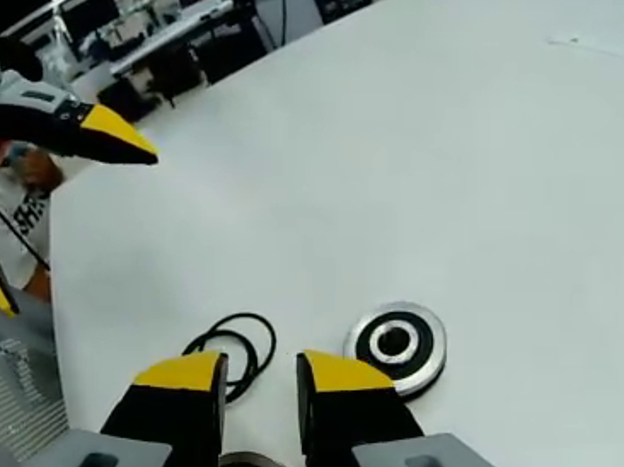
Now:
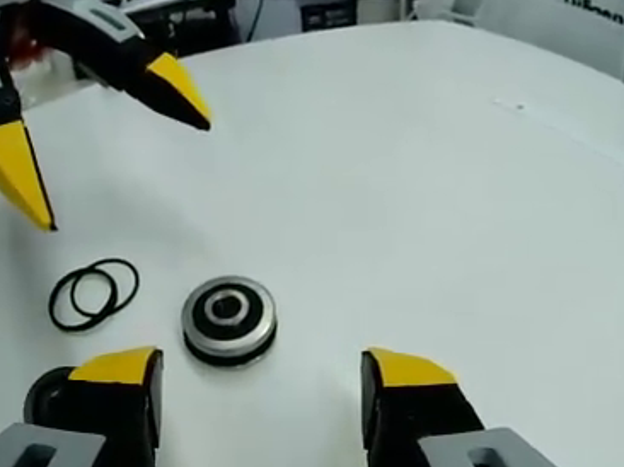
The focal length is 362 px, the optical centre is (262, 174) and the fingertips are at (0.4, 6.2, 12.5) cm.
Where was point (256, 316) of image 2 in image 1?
[427, 345]
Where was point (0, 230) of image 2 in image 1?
[94, 306]
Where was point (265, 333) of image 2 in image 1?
[442, 358]
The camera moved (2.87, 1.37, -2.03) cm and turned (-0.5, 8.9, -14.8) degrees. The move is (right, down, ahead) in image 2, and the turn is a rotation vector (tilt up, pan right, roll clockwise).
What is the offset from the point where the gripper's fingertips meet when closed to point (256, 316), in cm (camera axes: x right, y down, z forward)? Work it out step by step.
In image 1: (427, 345)
Lens distortion: too large to triangulate
Estimated depth ≈ 14.5 cm
Right of the camera ≈ -0.3 cm
Down from the camera ≈ 6.0 cm
Offset = (right, down, depth) - fingertips = (-0.3, 6.0, 14.5) - (0.4, 6.2, 12.5) = (-0.7, -0.2, 2.0) cm
Would the fingertips close on that exact spot? no
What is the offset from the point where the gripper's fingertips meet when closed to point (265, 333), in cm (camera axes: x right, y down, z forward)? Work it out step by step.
In image 1: (442, 358)
Lens distortion: too large to triangulate
Estimated depth ≈ 13.9 cm
Right of the camera ≈ 0.1 cm
Down from the camera ≈ 6.5 cm
Offset = (right, down, depth) - fingertips = (0.1, 6.5, 13.9) - (0.4, 6.2, 12.5) = (-0.3, 0.3, 1.4) cm
Would the fingertips close on that exact spot? maybe
